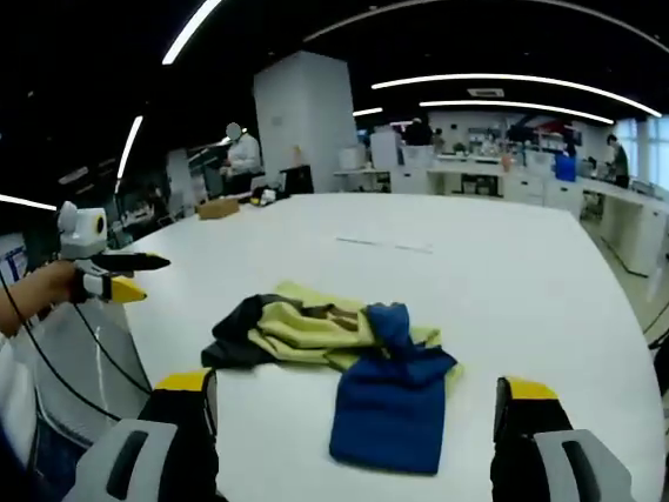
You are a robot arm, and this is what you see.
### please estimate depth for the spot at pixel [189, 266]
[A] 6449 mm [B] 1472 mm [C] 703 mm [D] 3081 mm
[C] 703 mm

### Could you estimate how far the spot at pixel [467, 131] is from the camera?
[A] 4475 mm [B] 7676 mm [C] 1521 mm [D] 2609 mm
[A] 4475 mm

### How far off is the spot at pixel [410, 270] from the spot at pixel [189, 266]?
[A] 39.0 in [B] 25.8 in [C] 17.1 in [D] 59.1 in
[B] 25.8 in

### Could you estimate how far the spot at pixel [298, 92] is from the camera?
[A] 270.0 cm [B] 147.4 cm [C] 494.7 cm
[A] 270.0 cm

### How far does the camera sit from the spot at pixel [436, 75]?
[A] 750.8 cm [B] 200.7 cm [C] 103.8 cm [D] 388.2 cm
[D] 388.2 cm

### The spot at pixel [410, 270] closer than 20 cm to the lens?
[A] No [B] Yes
[A] No

